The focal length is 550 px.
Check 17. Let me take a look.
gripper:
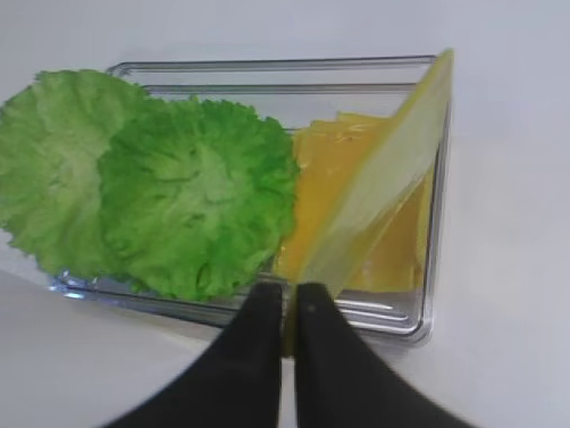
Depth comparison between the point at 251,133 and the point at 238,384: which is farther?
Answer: The point at 251,133
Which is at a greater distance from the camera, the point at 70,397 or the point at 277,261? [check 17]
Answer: The point at 70,397
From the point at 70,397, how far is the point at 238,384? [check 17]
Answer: 0.301 metres
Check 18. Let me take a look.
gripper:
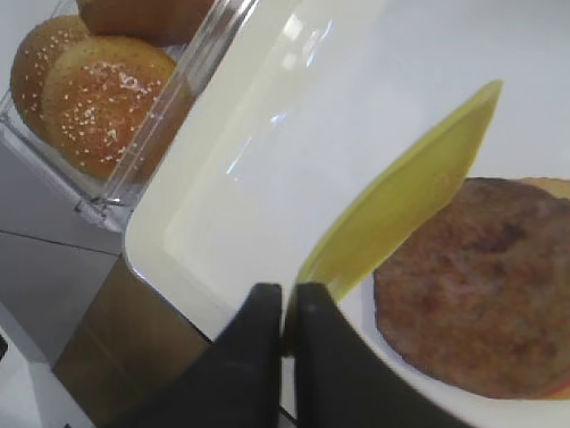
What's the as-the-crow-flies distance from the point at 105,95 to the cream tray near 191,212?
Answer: 0.086 metres
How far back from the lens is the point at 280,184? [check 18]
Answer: 0.322 metres
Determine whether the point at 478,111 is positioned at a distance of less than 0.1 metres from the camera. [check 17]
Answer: No
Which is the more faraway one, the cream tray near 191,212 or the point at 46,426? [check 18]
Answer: The point at 46,426
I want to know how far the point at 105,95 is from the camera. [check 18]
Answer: 0.333 metres
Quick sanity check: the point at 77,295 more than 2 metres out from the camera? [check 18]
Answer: No
